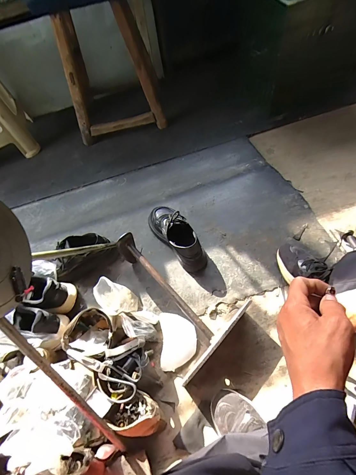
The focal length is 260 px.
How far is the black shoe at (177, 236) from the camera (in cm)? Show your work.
Edge pixels: (153, 208), (205, 268)
Physical span across the view ≈ 24.5 cm
Span in the image = sqrt((205 - 153)^2 + (268 - 208)^2) = 79 px
Distance from the camera = focal length * physical span / span in the image = 260 * 24.5 / 79 = 80.6 cm
